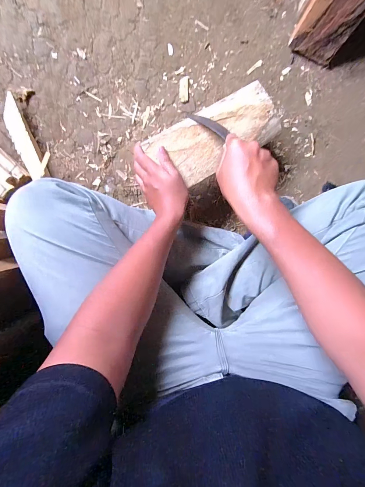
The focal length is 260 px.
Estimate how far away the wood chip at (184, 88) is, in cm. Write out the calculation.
Opposite edges: (184, 76), (184, 103)
Real size ≈ 6.5 cm
Apparent size = 103 − 76 = 27 px
Depth = focal length × real size / apparent size = 260 × 6.5 / 27 = 62.6 cm
